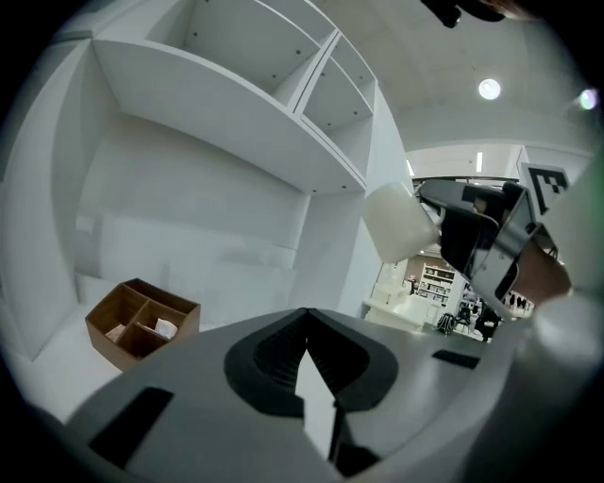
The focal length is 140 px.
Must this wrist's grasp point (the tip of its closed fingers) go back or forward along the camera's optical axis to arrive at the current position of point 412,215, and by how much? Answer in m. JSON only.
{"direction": "forward", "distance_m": 0.037}

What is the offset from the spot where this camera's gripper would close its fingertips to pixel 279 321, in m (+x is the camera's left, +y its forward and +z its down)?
(0.023, -0.026, -0.002)

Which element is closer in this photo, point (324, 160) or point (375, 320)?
point (324, 160)

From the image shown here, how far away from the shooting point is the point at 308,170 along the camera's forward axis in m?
0.370

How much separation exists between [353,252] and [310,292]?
0.653 feet

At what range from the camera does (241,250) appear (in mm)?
438

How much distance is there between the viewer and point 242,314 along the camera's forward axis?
414 mm

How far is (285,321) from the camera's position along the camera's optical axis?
8.4 cm

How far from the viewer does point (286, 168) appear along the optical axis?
38.4 centimetres

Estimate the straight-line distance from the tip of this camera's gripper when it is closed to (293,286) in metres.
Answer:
0.438

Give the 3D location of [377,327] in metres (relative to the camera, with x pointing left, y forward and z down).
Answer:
(-0.043, 0.069, 0.050)

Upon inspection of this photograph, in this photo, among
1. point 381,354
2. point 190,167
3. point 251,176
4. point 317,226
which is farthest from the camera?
point 317,226

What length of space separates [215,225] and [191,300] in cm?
22.3

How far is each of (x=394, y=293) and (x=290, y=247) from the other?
103.6cm

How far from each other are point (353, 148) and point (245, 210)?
1.382 ft

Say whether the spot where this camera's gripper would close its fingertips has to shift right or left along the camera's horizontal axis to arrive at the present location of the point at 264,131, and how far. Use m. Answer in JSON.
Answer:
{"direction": "left", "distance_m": 0.087}

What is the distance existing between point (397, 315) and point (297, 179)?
1055 mm

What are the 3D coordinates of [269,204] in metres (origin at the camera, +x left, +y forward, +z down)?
(0.118, 0.477, -0.128)

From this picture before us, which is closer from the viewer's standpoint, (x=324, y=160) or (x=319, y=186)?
(x=324, y=160)

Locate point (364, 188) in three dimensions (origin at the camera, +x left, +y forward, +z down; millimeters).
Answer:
(-178, 383, -155)

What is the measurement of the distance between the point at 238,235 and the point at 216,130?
296mm

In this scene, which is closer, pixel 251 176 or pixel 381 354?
pixel 381 354

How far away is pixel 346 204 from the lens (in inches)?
16.90

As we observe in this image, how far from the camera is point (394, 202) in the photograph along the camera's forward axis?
0.160 m

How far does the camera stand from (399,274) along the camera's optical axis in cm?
147.8

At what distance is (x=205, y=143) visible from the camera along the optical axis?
309 mm

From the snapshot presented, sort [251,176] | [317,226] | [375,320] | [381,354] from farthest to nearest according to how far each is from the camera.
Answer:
[375,320] > [317,226] > [251,176] > [381,354]
